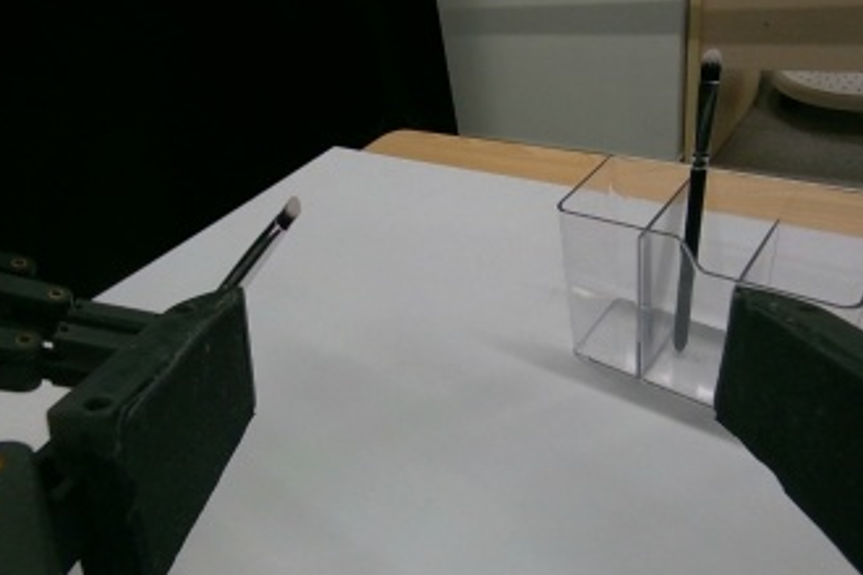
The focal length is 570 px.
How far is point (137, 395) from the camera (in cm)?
6.3
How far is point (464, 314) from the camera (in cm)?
38.2
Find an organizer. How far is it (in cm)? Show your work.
Position in the image: (798, 233)
Opposite edges: (705, 400), (736, 173)
Size in the image = √((736 − 705)² + (400 − 173)²) = 229 px
True size ≈ 11.2 cm
Distance from the camera = focal length × true size ÷ size in the image = 570 × 11.2 ÷ 229 = 27.9 cm
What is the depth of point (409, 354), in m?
0.364
